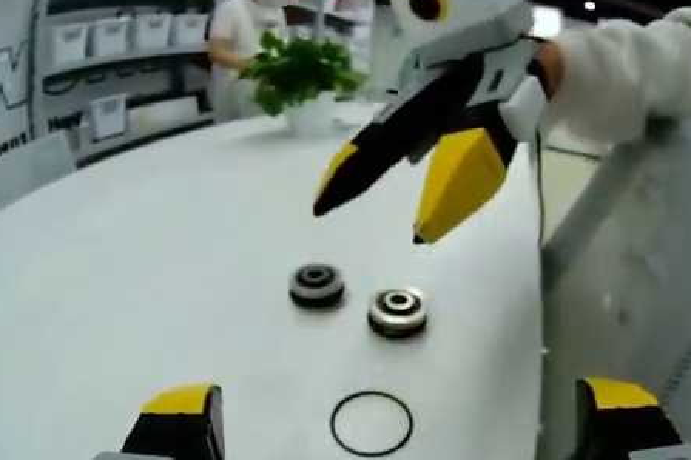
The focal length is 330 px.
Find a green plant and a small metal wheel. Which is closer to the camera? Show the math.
Green plant: pixel (290, 71), depth ≈ 74.4 cm
Small metal wheel: pixel (397, 311), depth ≈ 21.8 cm
Comparison: 21.8 < 74.4
Closer to the camera: small metal wheel
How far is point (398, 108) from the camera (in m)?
0.195
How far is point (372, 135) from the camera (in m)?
0.196
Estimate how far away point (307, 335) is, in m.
0.215
